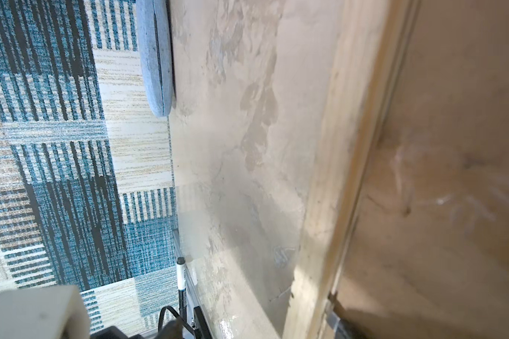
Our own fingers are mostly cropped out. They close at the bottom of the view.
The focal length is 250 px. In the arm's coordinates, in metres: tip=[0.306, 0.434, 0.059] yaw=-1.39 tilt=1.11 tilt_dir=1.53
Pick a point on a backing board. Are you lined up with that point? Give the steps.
Backing board: at (503, 127)
Where the gripper would land, going straight down: (310, 311)
Offset right in the picture: about 0.046 m
Offset up in the picture: about 0.072 m
Picture right, in the arm's axes = (cos(yaw), sin(yaw)) = (cos(-1.39), sin(-1.39)) = (0.180, -0.984)
Picture up, in the arm's axes = (-sin(yaw), cos(yaw)) = (0.984, 0.180)
Move = offset right * picture right + offset up * picture up = 0.046 * (0.180, -0.984) + 0.072 * (0.984, 0.180) = (0.079, -0.032) m
Goal = tip + move = (0.306, 0.434) + (0.079, -0.032) = (0.385, 0.402) m
Length of the move = sqrt(0.079^2 + (-0.032)^2) = 0.085 m
Lined up (within 0.02 m)? 0.085 >= 0.02, so no
